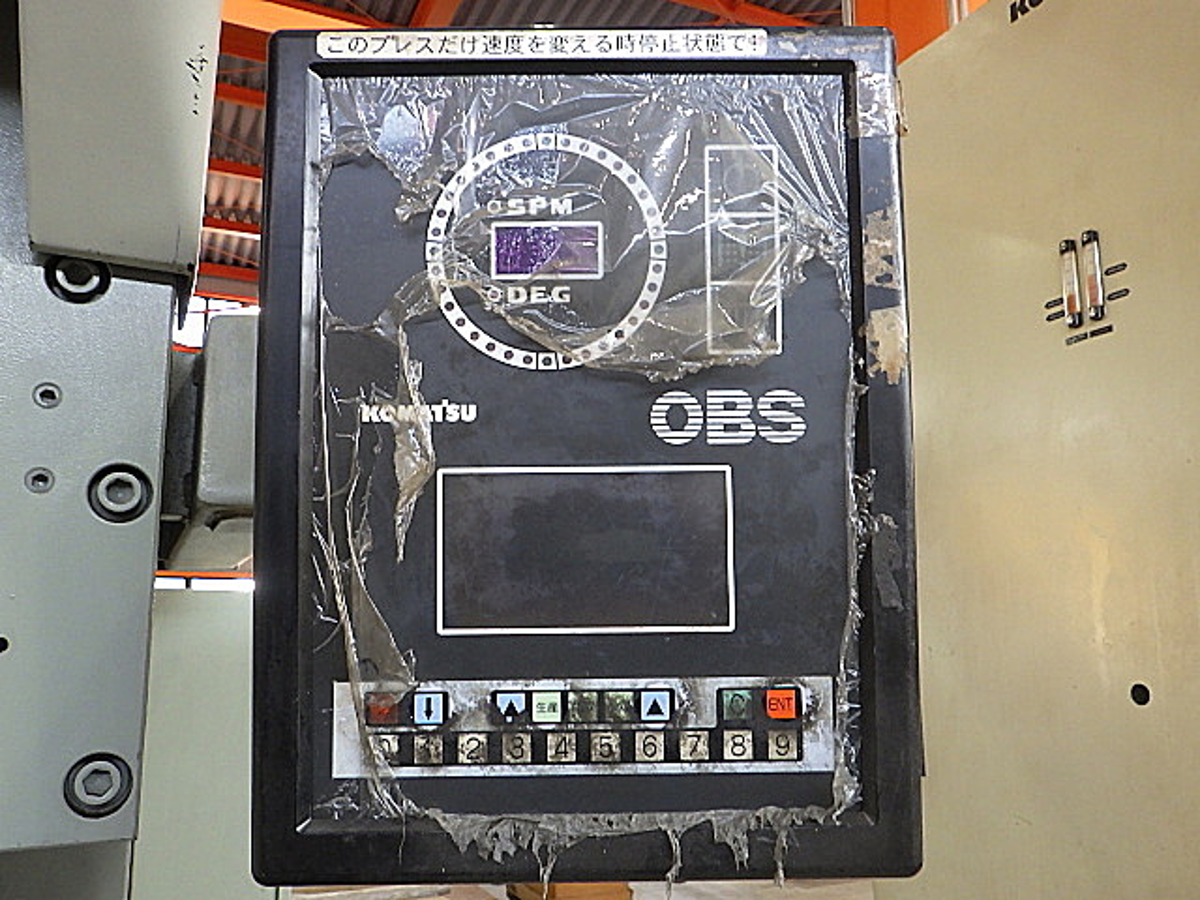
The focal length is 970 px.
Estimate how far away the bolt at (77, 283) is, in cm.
60.7
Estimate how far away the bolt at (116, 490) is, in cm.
60.4
